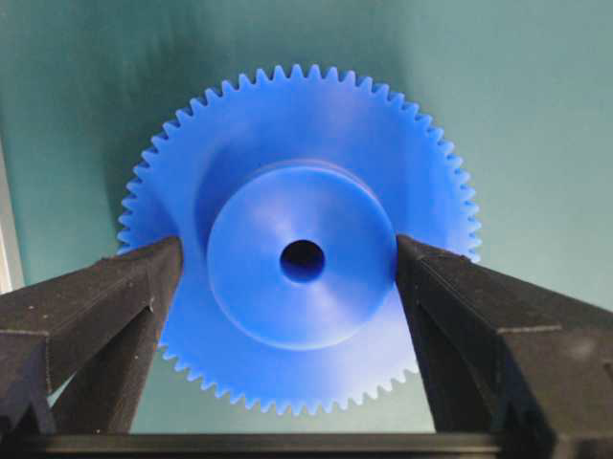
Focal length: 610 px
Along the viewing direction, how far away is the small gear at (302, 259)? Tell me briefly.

Looks like 0.161 m.

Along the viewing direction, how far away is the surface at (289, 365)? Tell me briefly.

Looks like 0.168 m.

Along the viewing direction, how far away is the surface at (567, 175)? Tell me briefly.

Looks like 0.185 m.

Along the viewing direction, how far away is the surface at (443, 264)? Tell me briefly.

Looks like 0.132 m.

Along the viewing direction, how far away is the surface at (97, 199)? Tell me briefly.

Looks like 0.184 m.

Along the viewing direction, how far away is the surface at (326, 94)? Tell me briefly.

Looks like 0.152 m.

